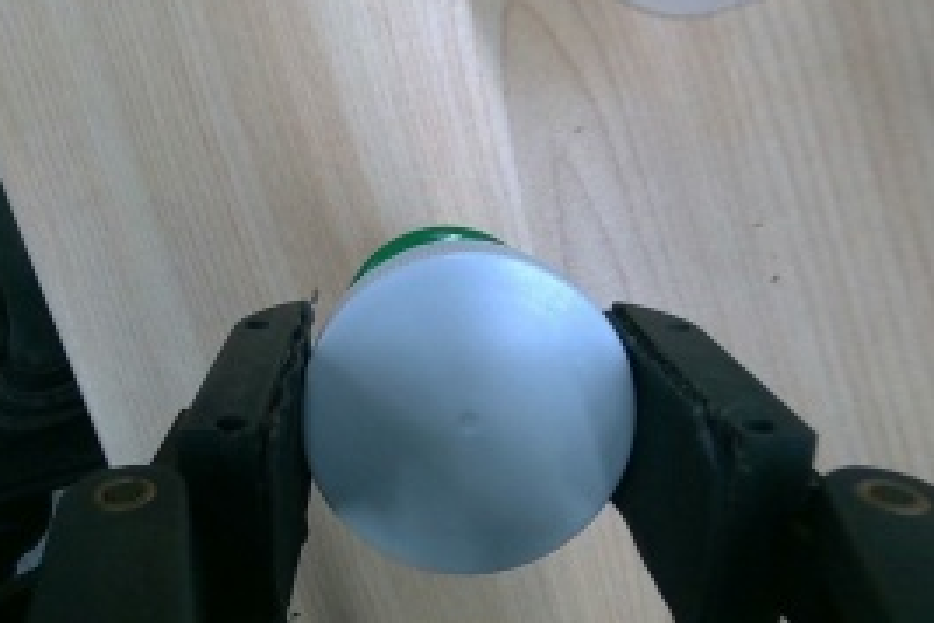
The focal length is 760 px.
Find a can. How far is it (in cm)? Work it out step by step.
Pixel: (467, 421)
Edge pixels: (325, 326), (610, 497)
Size in the image = √((610 − 325)² + (497 − 326)²) = 332 px
True size ≈ 3.8 cm
Distance from the camera = focal length × true size / size in the image = 760 × 3.8 / 332 = 8.7 cm
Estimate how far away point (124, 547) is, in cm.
6.2
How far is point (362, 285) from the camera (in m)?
0.088
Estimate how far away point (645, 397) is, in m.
0.087
